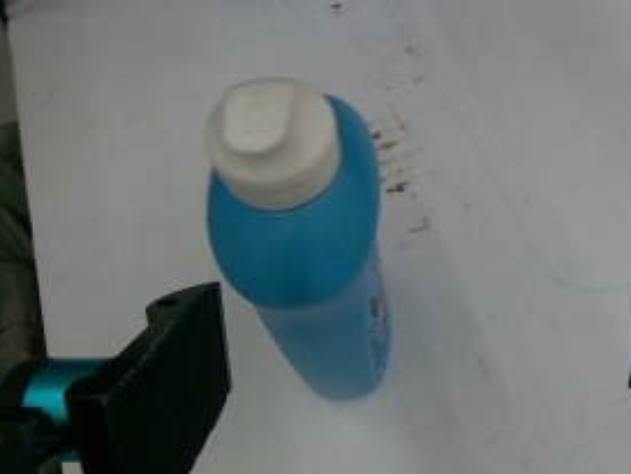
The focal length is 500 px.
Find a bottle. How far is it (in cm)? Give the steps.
Pixel: (308, 253)
Edges: (210, 246), (374, 234)
Apparent span = √((374 - 210)² + (246 - 234)²) = 164 px
Physical span ≈ 4.6 cm
Depth = focal length · physical span / apparent span = 500 · 4.6 / 164 = 14.0 cm
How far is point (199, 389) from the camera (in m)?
0.089
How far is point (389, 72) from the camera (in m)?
0.376
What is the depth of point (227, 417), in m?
0.282
